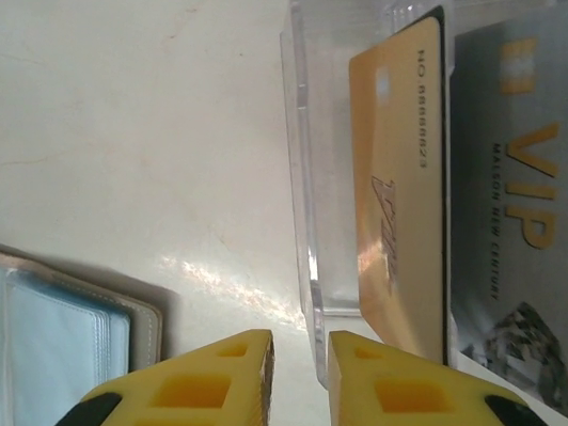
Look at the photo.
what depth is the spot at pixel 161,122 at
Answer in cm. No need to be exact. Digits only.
16
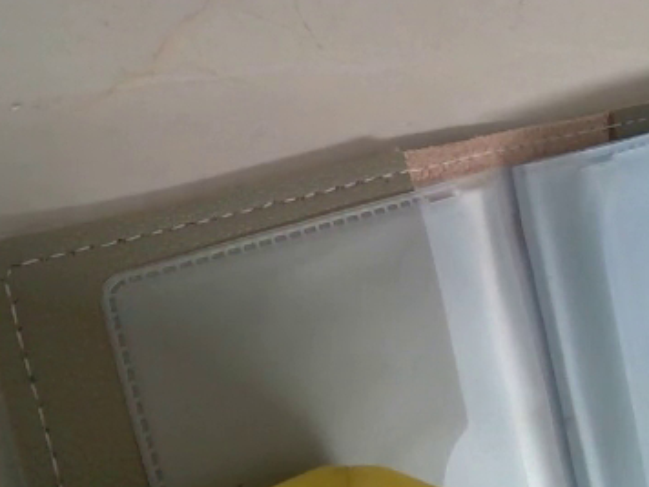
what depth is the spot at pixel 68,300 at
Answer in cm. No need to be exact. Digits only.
9
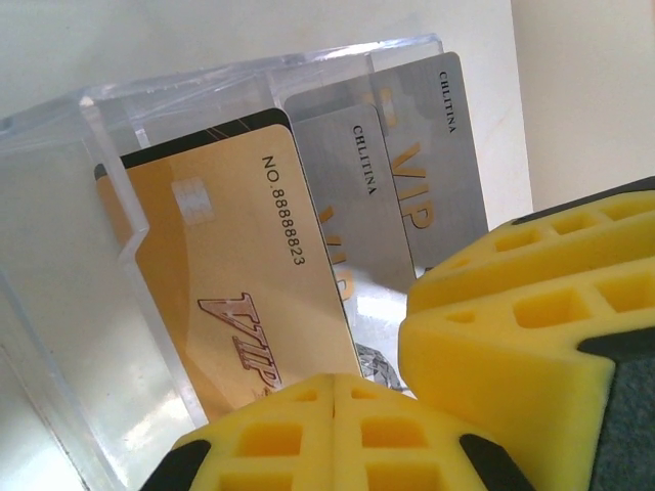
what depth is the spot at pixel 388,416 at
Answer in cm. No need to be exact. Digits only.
7
